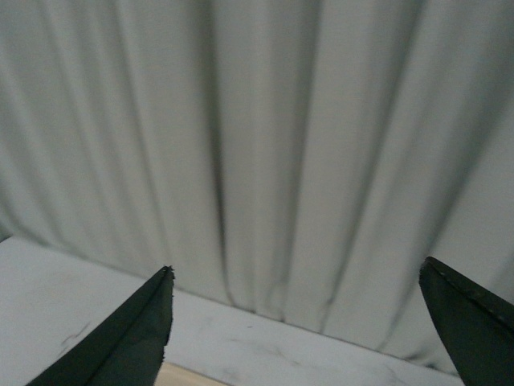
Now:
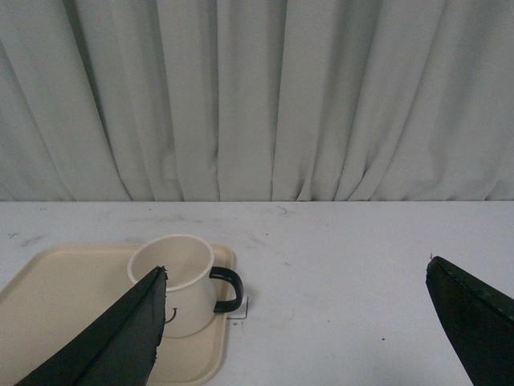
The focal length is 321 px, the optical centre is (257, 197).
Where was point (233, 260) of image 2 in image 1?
out of view
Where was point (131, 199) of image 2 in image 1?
[233, 305]
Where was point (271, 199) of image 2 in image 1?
[378, 350]
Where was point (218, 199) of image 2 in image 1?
[320, 332]
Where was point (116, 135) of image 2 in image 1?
[231, 261]
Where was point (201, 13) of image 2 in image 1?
[348, 198]
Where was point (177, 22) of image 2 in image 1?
[320, 203]
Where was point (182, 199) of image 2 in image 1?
[283, 321]
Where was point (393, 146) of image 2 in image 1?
out of view
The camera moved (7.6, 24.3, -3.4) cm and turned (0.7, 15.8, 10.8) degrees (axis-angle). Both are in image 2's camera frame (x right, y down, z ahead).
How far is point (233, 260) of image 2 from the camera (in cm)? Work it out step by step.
Same point in image 1: out of view, so can't triangulate
Depth by eye ≈ 48.1 cm
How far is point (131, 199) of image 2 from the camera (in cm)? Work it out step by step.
Same point in image 1: (233, 305)
Lens distortion: small
Without the rotation = (233, 305) rotated by (-0.7, -15.8, -10.8) degrees = (163, 327)
Shift in y = 327 - 199 = 128 px
Pixels from centre = 327 - 197 = 130 px
Depth = (focal length × move down - pixels from centre × move ahead) / shift = (321 × 24.3 - 130 × (-3.4)) / 128 = (7800.3 - (-442)) / 128 = 8242.3 / 128 = 64.4 cm
